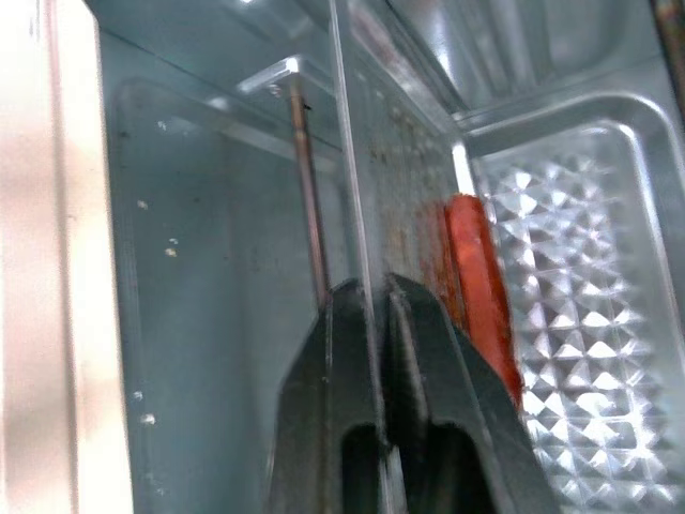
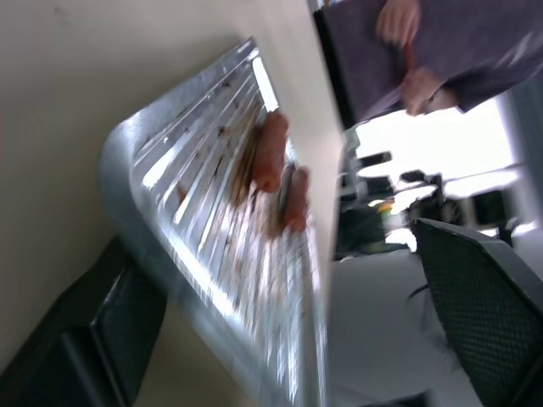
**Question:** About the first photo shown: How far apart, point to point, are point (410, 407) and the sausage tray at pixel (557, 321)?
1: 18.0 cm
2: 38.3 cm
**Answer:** 1

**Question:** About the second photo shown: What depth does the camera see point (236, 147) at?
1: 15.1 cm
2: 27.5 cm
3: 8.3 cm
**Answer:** 1

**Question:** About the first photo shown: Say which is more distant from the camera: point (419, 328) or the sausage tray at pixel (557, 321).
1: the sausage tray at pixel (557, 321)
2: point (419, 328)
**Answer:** 1

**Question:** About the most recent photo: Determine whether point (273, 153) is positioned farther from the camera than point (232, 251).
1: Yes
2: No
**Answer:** 1

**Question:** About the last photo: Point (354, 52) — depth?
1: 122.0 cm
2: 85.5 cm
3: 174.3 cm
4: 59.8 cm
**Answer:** 2

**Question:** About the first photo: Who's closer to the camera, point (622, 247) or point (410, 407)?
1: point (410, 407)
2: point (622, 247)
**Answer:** 1

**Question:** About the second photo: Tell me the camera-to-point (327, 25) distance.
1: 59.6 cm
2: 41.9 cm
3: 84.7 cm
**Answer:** 3

